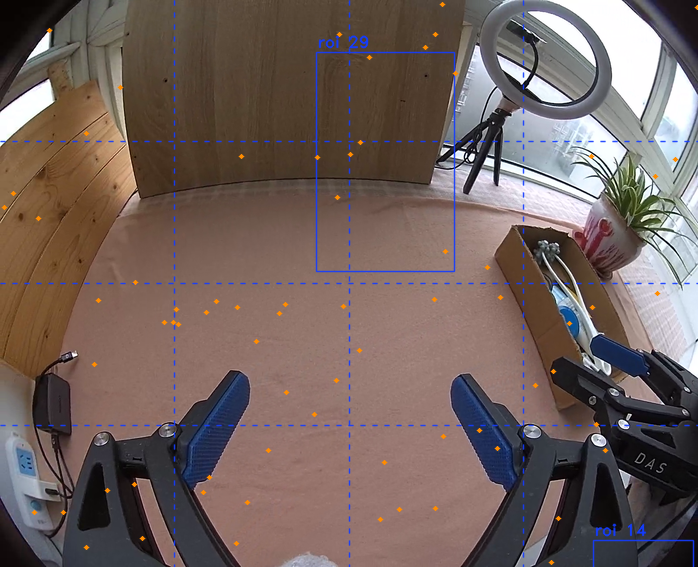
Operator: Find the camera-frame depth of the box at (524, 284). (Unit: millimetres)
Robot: Approx. 319 millimetres
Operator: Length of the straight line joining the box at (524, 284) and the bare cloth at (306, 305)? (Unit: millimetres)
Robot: Approx. 294 millimetres
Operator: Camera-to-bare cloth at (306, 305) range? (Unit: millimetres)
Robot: Approx. 281 millimetres
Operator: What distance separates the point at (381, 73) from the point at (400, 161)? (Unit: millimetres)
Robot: Approx. 166 millimetres
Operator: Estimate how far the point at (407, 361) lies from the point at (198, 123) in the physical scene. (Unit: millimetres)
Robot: Approx. 449 millimetres
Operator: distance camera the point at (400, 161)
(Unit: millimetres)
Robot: Approx. 428 millimetres
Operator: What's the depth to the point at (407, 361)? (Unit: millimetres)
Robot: Approx. 259 millimetres
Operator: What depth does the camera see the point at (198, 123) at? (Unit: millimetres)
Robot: Approx. 304 millimetres
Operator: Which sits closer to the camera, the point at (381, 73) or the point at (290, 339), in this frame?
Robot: The point at (290, 339)
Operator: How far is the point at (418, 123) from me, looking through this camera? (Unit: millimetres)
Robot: Approx. 377 millimetres
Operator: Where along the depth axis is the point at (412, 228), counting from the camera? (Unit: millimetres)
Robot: Approx. 376 millimetres
